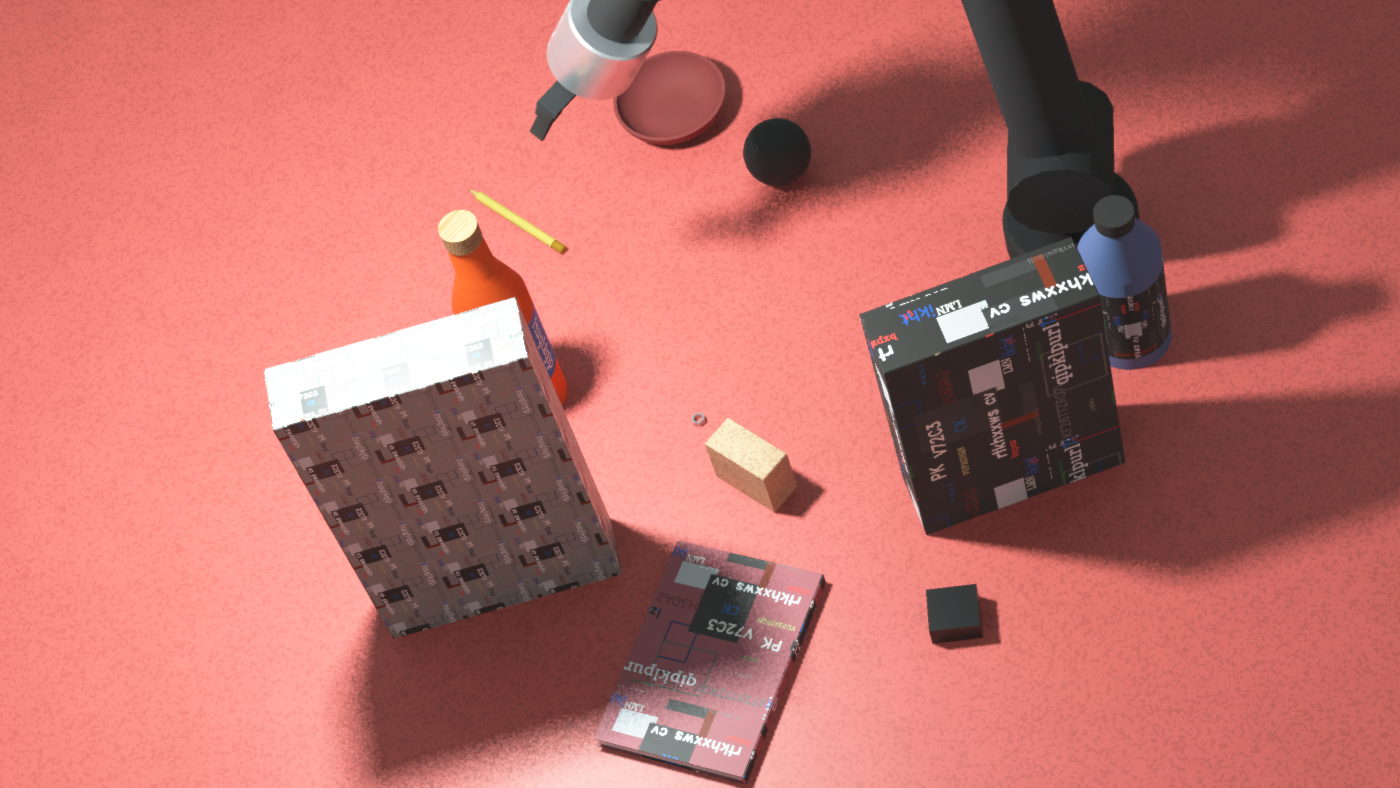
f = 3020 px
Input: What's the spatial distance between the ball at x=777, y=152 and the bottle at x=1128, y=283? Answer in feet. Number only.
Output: 1.2
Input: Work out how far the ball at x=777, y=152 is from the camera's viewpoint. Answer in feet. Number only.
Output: 8.1
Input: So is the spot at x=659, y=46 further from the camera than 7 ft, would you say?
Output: yes
